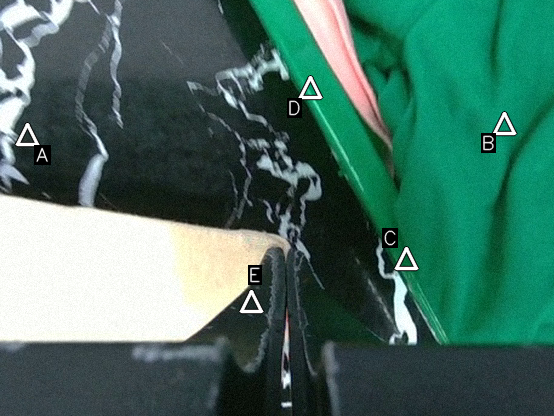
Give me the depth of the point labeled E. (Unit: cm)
Around 10.2 cm.

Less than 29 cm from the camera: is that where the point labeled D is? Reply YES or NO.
YES.

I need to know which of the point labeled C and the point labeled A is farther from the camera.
The point labeled A.

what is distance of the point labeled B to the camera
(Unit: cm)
Around 15.2 cm.

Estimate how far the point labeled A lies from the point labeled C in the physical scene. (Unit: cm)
Around 17.4 cm.

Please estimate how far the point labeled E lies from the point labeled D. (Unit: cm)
Around 7.9 cm.

